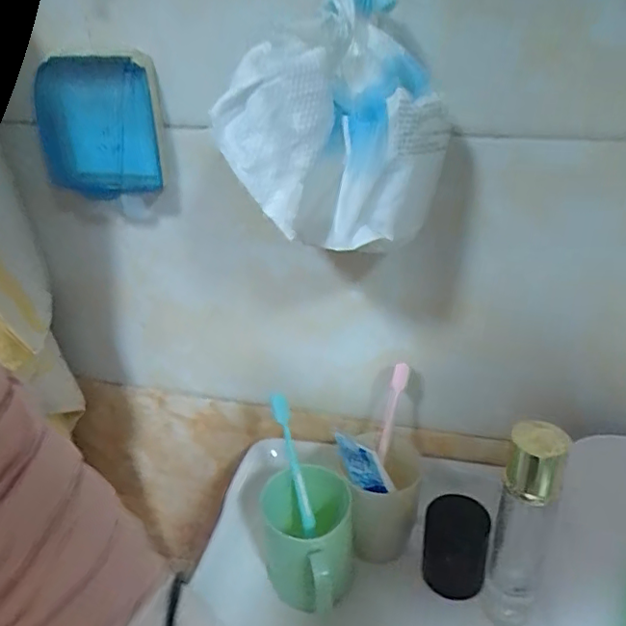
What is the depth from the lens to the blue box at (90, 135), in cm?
49.0
